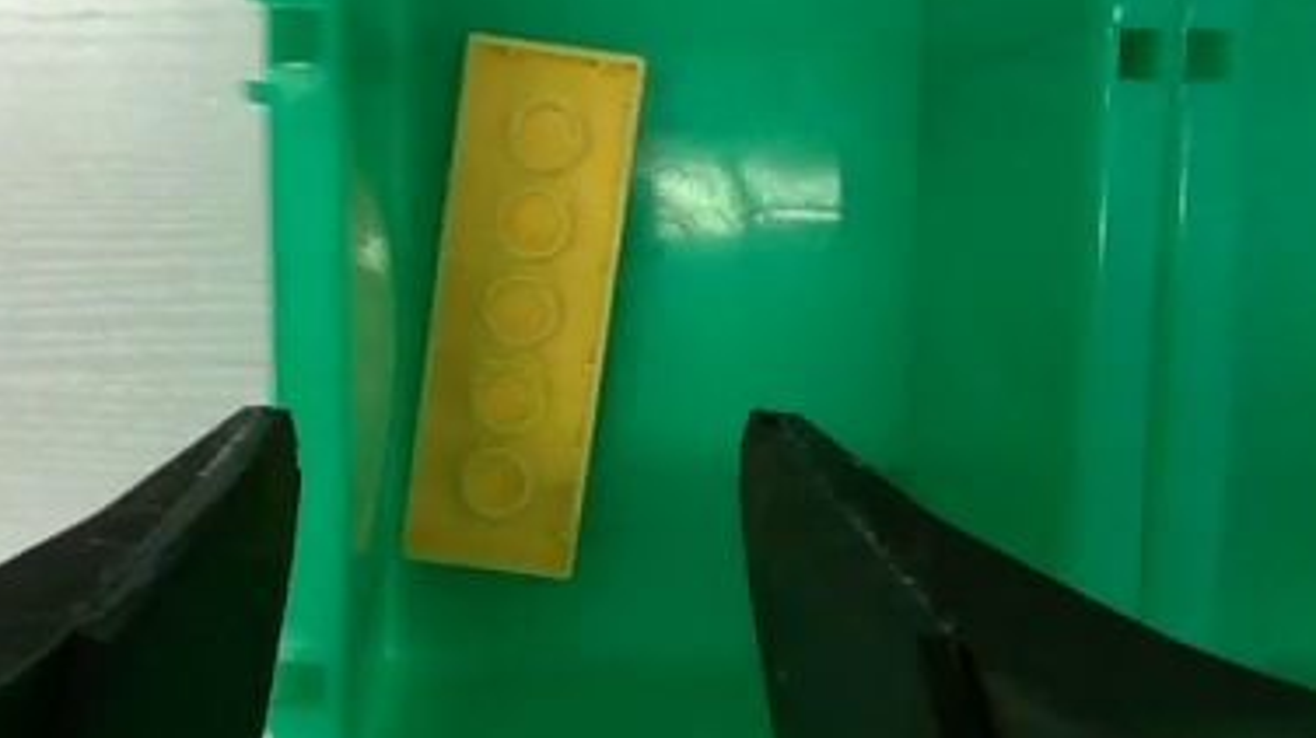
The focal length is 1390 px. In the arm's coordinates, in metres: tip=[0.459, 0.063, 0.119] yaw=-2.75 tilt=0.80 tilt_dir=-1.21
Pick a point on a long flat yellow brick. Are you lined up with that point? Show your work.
Long flat yellow brick: pixel (526, 306)
Going straight down, the gripper lands at: (505, 333)
Offset right in the image ≈ 0.003 m
Offset up in the image ≈ 0.005 m
Image right, in the arm's axes = (cos(yaw), sin(yaw)) = (cos(-2.75), sin(-2.75)) = (-0.924, -0.382)
Image up, in the arm's axes = (-sin(yaw), cos(yaw)) = (0.382, -0.924)
Move = offset right · image right + offset up · image up = 0.003 · (-0.924, -0.382) + 0.005 · (0.382, -0.924) = (-0.001, -0.006) m
New position = tip + move = (0.459, 0.063) + (-0.001, -0.006) = (0.458, 0.057) m
Length of the move = √((-0.001)² + (-0.006)²) = 0.006 m
Lined up (within 0.02 m)? 0.006 < 0.02, so yes
